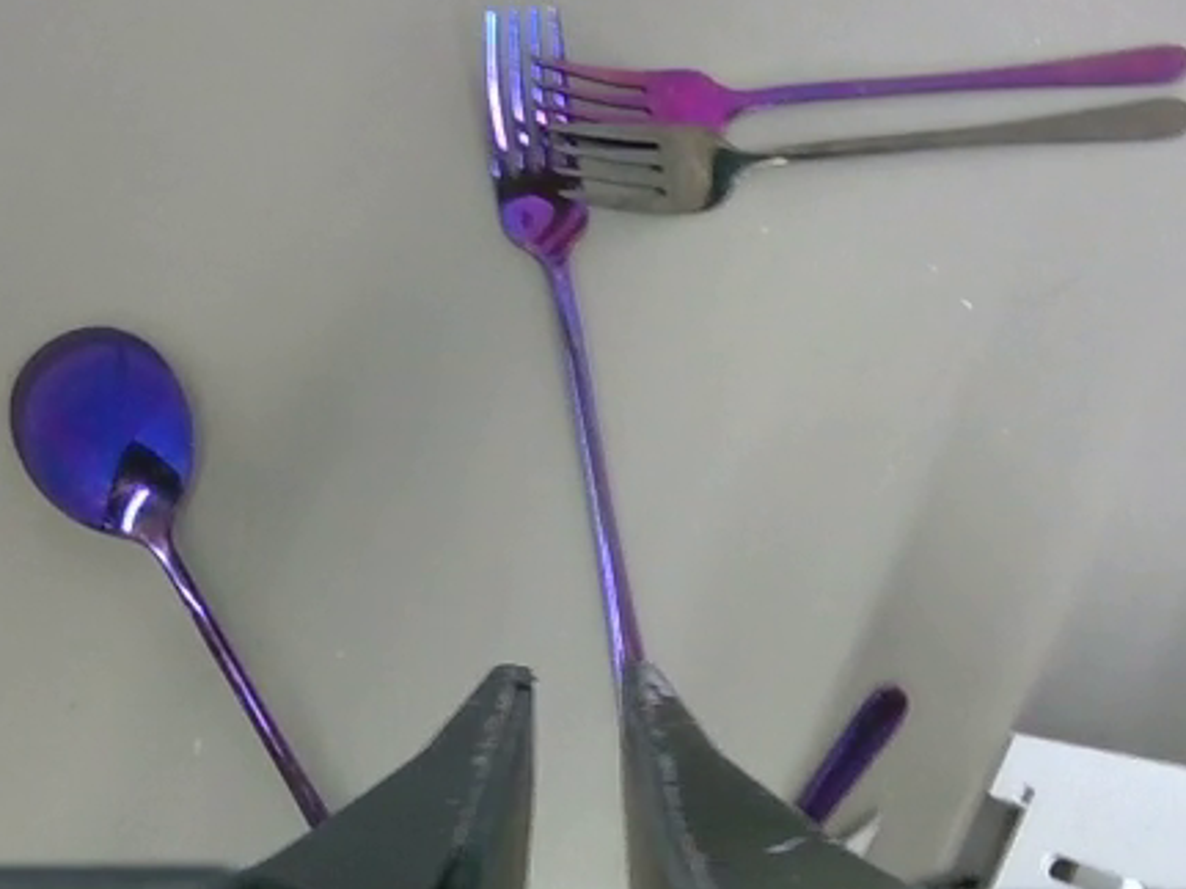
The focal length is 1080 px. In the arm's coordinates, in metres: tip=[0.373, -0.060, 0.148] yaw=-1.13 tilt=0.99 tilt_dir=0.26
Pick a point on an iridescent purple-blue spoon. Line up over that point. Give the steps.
Iridescent purple-blue spoon: at (97, 400)
Where the gripper would land: (447, 673)
Offset right in the picture: about -0.086 m
Offset up in the picture: about 0.065 m
Picture right, in the arm's axes = (cos(yaw), sin(yaw)) = (cos(-1.13), sin(-1.13)) = (0.427, -0.904)
Picture up, in the arm's axes = (-sin(yaw), cos(yaw)) = (0.904, 0.427)
Move = offset right * picture right + offset up * picture up = -0.086 * (0.427, -0.904) + 0.065 * (0.904, 0.427) = (0.022, 0.105) m
Target = tip + move = (0.373, -0.060) + (0.022, 0.105) = (0.395, 0.045) m
Length of the move = sqrt(0.022^2 + 0.105^2) = 0.107 m
Lined up before the move (within 0.02 m)? 0.107 >= 0.02, so no
